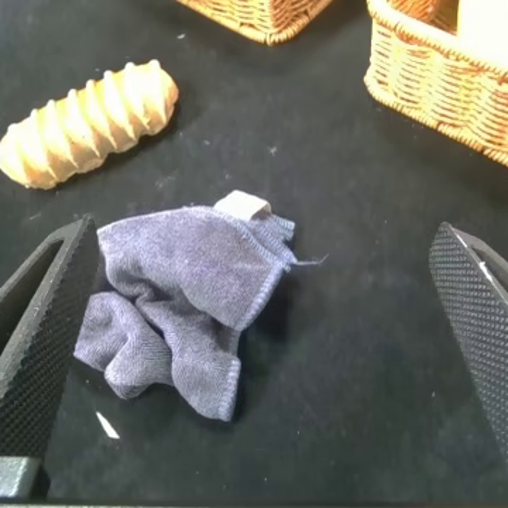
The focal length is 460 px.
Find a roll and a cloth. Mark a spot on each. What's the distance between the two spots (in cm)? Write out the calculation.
Roll: pixel (85, 123), depth ≈ 33.3 cm
Cloth: pixel (177, 304), depth ≈ 25.3 cm
Difference in the image plane ≈ 14.5 cm
Depth difference = 33.3 - 25.3 = 8.0 cm
Straight-line distance = √(difference in the image plane² + depth difference²) = √(14.5² + 8.0²) = 16.6 cm
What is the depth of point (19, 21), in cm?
47.5
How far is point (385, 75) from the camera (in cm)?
29.4
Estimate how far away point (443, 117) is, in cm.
28.3
